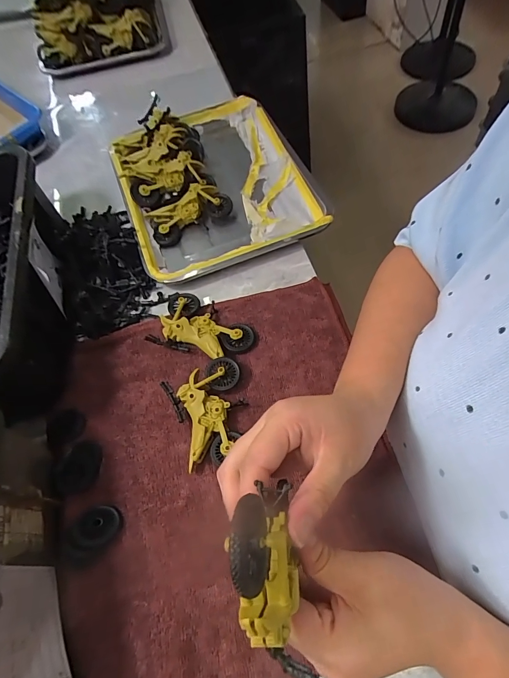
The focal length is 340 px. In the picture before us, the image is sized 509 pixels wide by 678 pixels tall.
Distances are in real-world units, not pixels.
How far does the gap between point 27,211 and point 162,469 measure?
34.2 centimetres

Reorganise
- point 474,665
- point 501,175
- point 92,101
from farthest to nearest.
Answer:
point 92,101, point 501,175, point 474,665

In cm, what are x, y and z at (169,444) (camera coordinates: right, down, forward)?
(-8.5, 11.4, 35.6)

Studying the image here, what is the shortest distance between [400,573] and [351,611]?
38 millimetres

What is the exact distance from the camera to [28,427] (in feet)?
1.32

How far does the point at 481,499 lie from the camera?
18.2cm

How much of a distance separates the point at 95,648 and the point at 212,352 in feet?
0.94

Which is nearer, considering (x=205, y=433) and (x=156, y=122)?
(x=205, y=433)

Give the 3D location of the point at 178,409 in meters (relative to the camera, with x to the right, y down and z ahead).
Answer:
(-0.075, 0.078, 0.364)

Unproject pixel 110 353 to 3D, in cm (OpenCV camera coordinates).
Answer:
(-16.1, 2.4, 42.5)

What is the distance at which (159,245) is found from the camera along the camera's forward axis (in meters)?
0.52

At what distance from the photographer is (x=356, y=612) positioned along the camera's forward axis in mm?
150

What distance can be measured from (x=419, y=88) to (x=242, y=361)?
2.38 m

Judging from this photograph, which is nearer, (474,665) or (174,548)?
(474,665)

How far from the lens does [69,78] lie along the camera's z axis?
2.802 ft

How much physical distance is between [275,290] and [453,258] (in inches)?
8.65

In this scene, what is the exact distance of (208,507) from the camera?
1.021 feet

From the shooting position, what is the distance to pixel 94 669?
0.26 meters

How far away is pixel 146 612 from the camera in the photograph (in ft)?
0.89

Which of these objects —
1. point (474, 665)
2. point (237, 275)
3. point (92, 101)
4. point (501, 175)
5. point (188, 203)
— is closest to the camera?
point (474, 665)

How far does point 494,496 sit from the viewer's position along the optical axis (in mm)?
176

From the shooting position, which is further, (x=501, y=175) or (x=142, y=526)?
(x=142, y=526)

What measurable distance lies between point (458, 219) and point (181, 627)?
1.279ft
